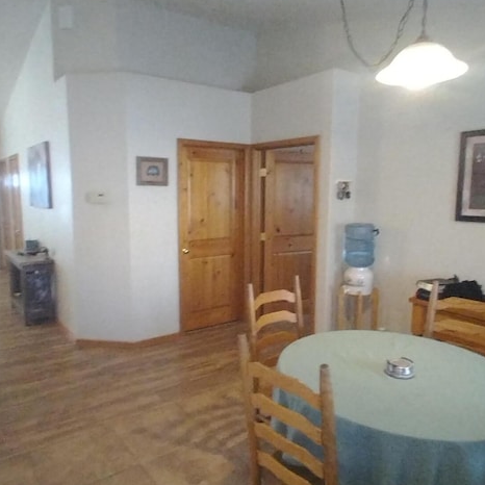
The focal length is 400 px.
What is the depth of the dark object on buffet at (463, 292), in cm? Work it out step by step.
Edges: (442, 290), (484, 294)
Actual size ≈ 29.9 cm
Size in the image = √((484 - 442)² + (294 - 290)²) = 42 px
Depth = focal length × actual size / size in the image = 400 × 29.9 / 42 = 284.8 cm
